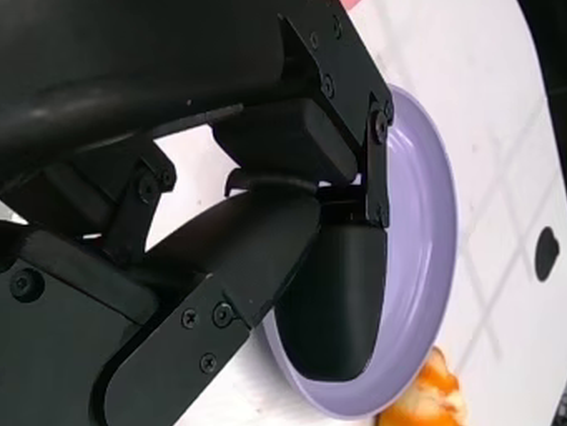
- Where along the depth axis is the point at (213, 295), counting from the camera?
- It's roughly 0.108 meters from the lens.
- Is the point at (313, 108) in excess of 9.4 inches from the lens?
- No
